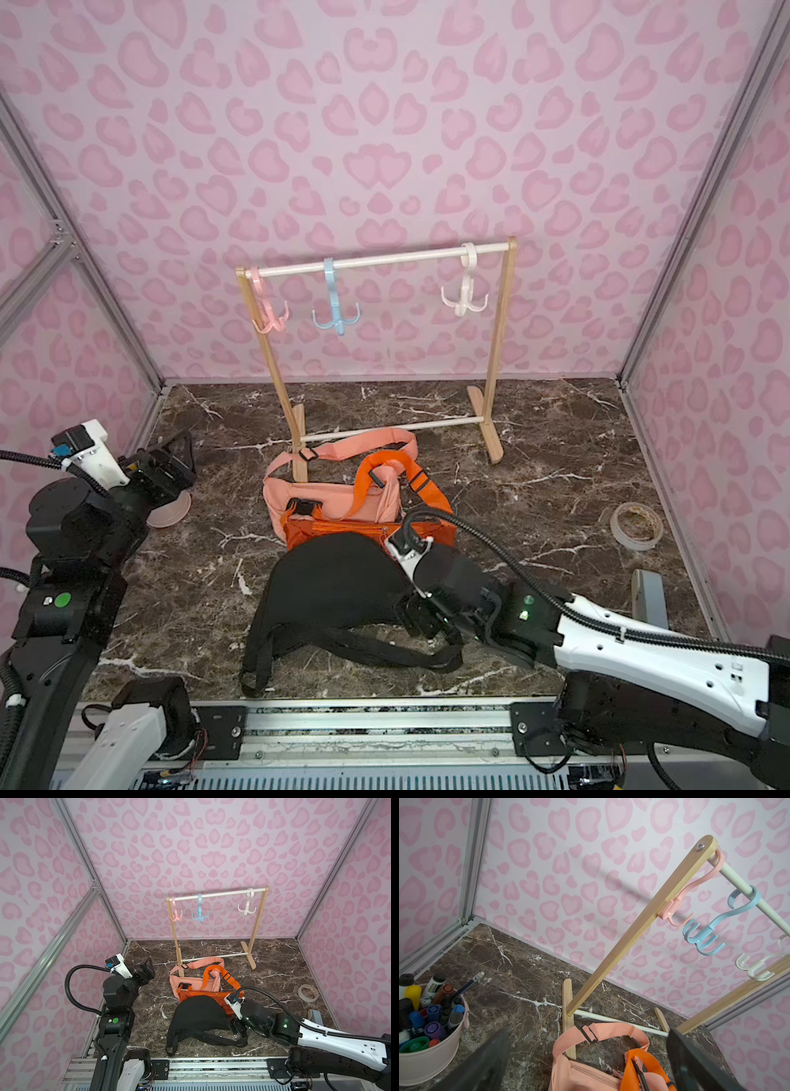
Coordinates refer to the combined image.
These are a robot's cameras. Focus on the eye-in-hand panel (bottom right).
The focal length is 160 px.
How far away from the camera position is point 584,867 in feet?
1.606

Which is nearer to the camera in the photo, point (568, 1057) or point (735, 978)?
point (568, 1057)

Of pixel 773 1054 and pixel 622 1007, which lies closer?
pixel 622 1007

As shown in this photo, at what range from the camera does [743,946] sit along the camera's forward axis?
0.654m

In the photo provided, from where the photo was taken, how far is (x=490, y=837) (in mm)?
439

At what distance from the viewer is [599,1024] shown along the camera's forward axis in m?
0.467

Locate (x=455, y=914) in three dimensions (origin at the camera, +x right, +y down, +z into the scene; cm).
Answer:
(-44.8, -9.0, 50.6)

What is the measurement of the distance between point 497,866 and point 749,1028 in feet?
3.865

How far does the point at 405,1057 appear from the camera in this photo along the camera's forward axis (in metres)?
0.181

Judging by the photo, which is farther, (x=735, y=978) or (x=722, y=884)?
(x=735, y=978)

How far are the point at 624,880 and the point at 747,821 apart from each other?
33.6cm

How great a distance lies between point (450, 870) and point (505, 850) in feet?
0.489

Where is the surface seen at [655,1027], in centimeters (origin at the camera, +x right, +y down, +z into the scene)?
(23.1, 29.8, 63.8)

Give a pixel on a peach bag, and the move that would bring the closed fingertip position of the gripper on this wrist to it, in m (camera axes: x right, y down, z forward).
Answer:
(581, 1074), offset (-0.025, 0.205, 0.248)

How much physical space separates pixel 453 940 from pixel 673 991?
2.794 ft

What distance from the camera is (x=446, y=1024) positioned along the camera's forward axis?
0.214 metres

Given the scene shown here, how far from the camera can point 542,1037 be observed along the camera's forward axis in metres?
0.385

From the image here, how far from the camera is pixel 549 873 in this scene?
493 mm
